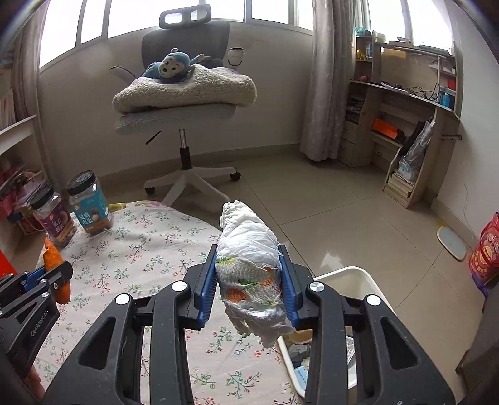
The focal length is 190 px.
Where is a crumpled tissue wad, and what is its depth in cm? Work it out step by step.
Pixel: (249, 249)
Edges: (217, 279), (281, 269)
Apparent size = √((281 − 217)² + (279 − 269)²) = 65 px
Physical size ≈ 3.4 cm
Distance = focal length × physical size ÷ apparent size = 190 × 3.4 ÷ 65 = 9.9 cm
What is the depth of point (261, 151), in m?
1.473
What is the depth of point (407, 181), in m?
0.927
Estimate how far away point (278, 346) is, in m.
0.237
